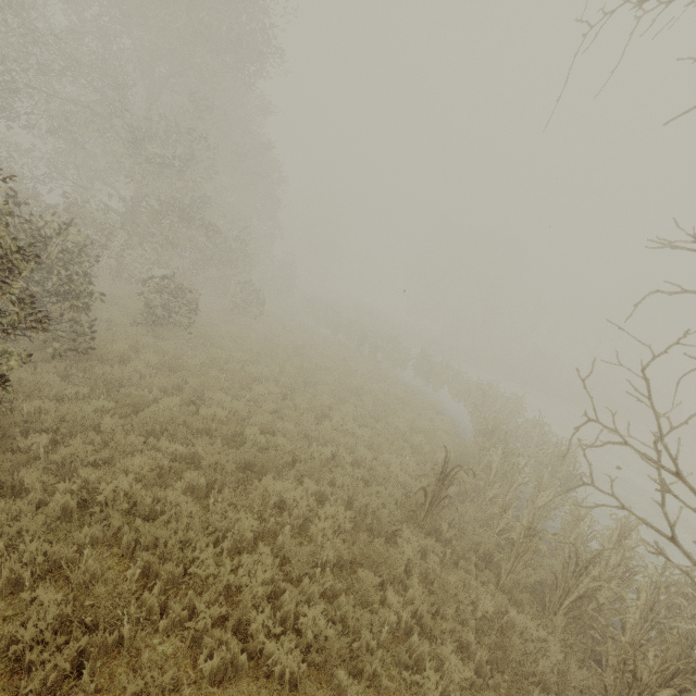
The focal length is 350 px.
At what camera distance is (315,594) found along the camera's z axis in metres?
4.89

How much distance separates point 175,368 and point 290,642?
8644 mm

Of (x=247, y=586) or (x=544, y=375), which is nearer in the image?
(x=247, y=586)

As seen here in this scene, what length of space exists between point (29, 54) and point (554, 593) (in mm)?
24072

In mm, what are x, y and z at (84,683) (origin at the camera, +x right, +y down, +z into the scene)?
(-2529, 3218, 3338)

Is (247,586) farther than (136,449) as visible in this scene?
No

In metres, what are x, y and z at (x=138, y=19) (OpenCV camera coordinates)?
(-9.96, -15.66, 16.56)

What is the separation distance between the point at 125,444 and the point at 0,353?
2.53 metres

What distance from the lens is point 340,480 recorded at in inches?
300

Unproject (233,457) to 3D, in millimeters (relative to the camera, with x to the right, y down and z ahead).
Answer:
(-2260, 2153, 6855)

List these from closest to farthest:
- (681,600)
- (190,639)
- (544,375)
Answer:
(190,639), (681,600), (544,375)

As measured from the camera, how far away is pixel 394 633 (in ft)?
16.6

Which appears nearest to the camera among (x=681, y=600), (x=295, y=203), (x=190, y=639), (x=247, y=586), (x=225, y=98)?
(x=190, y=639)

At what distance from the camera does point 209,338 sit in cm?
1525

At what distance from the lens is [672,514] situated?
47.0 feet

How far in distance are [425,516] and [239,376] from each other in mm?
7319

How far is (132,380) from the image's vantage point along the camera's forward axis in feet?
29.1

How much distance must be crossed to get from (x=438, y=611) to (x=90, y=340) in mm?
10540

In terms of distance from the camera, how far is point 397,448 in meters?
10.2

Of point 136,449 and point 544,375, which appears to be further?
point 544,375

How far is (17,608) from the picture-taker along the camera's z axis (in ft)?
12.8
